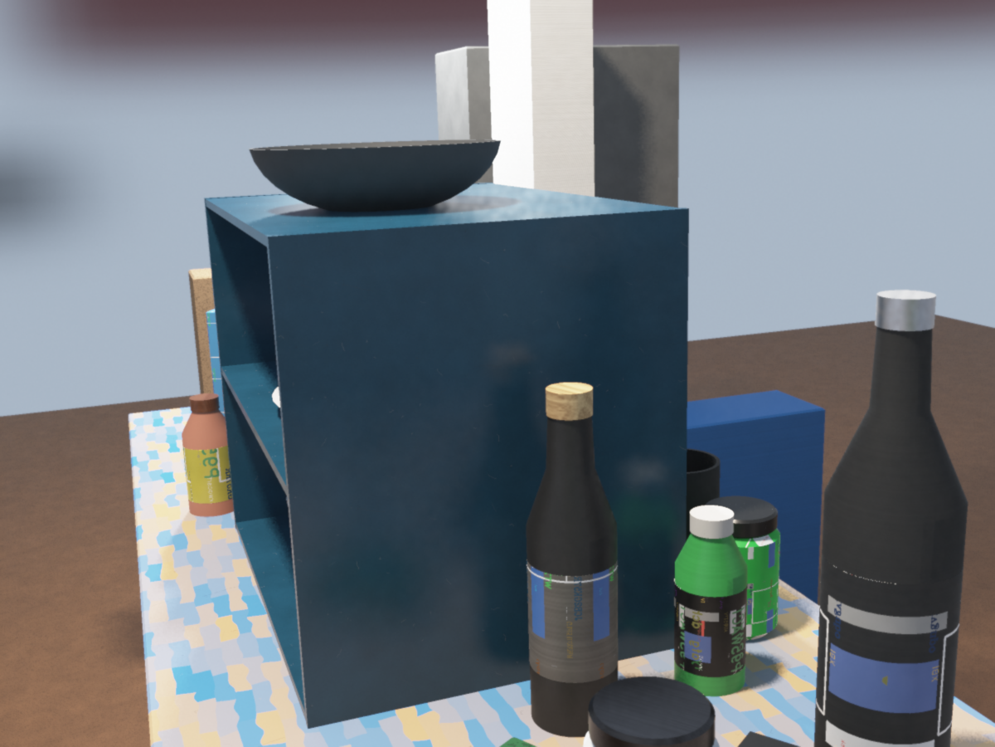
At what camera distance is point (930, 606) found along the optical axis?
1.904ft

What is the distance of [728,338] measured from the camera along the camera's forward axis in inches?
241.84

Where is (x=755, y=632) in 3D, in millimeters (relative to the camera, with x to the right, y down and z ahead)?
(199, 200, 827)

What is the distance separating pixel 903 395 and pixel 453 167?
36.4cm

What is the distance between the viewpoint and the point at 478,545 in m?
0.747

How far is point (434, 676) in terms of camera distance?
0.757 m

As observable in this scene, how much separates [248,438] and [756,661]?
548 millimetres

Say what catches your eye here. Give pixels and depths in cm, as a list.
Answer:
- bottle (206,458): 112.0 cm

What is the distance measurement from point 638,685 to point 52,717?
7.443ft

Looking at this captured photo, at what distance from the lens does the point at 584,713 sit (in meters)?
0.707

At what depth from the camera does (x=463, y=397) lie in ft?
2.364

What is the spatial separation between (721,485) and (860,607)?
5.238 ft

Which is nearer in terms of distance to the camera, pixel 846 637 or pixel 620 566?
pixel 846 637

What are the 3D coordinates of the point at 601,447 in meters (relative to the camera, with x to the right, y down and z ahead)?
(0.074, 0.053, 0.765)

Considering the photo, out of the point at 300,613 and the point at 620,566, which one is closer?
the point at 300,613

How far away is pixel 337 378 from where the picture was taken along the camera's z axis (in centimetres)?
68.8

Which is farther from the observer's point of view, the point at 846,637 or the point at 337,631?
the point at 337,631

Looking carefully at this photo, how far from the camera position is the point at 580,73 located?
2046 mm
